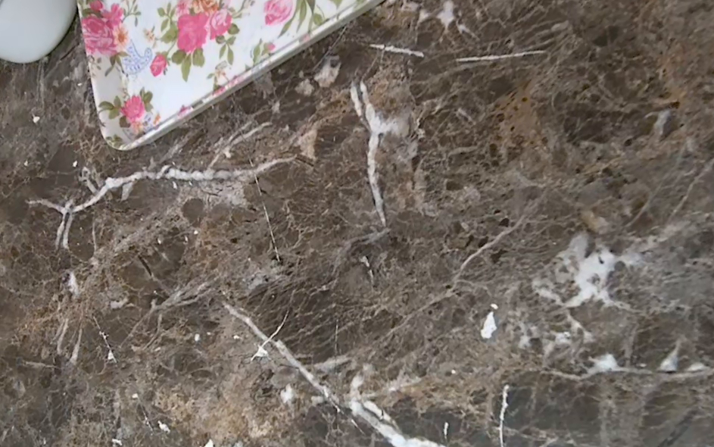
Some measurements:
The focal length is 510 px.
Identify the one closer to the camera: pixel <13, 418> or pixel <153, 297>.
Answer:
pixel <153, 297>
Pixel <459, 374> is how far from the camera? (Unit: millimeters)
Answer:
229
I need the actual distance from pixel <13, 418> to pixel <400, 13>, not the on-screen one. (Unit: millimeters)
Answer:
370
